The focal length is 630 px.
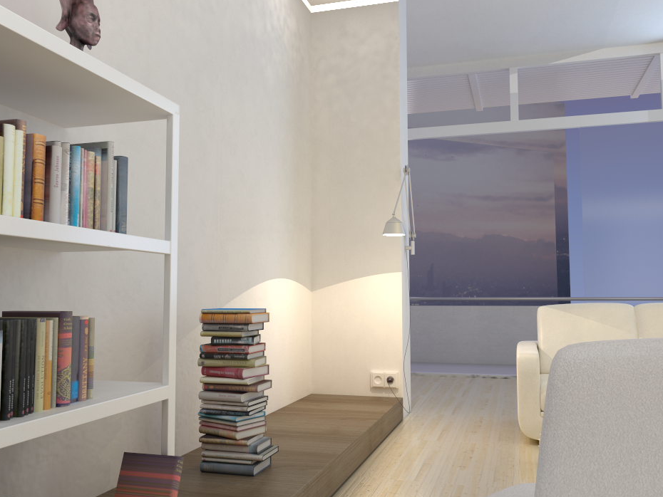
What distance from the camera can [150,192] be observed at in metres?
2.77

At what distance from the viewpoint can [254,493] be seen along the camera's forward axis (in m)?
2.40

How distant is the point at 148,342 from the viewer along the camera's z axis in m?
2.74

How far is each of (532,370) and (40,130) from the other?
3039 millimetres

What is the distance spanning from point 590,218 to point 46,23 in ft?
19.6

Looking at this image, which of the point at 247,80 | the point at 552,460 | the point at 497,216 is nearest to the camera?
the point at 552,460

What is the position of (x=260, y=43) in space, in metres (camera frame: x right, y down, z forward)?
(-0.45, -1.31, 4.03)

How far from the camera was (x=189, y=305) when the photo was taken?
3.08m

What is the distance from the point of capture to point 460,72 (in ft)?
23.9

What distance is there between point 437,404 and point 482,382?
1493 millimetres

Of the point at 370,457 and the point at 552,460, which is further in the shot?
the point at 370,457

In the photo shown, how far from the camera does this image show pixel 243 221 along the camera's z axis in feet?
12.2

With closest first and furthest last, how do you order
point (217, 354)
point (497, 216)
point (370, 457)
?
point (217, 354), point (370, 457), point (497, 216)

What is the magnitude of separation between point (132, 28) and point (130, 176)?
63cm

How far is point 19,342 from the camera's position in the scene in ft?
4.94

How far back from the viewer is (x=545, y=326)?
4.46 metres

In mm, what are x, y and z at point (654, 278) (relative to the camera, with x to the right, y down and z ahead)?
(3369, 308, 6588)

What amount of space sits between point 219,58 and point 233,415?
193cm

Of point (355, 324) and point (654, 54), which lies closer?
point (355, 324)

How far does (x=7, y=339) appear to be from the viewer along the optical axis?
1.47 metres

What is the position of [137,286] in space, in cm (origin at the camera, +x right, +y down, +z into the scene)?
(-82, 16, 266)

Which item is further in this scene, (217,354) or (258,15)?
(258,15)

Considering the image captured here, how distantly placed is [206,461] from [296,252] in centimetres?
210
